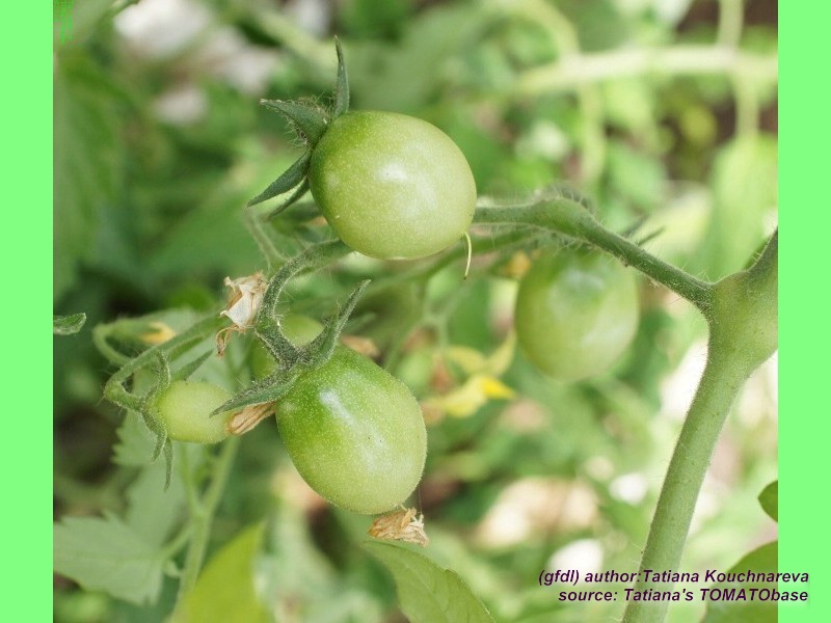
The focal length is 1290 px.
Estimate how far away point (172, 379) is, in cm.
19.3
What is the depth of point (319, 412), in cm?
18.7
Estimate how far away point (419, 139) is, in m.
0.19
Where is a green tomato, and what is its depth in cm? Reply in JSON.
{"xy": [392, 184], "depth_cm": 18.7}
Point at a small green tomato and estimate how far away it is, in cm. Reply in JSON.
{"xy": [354, 433], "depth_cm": 18.7}
